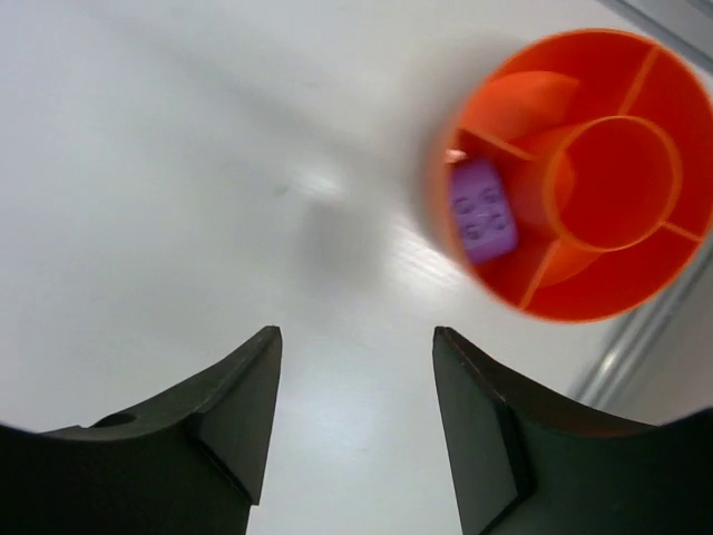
the point at (316, 387) depth (from camera)	33.8 cm
which farther the point at (233, 366) or the point at (494, 86)	the point at (494, 86)
lens-to-point at (619, 101) distance	21.9 cm
distance between the point at (233, 366) and the point at (316, 387)	24.1 cm
the point at (400, 171) distance to camera	30.9 cm
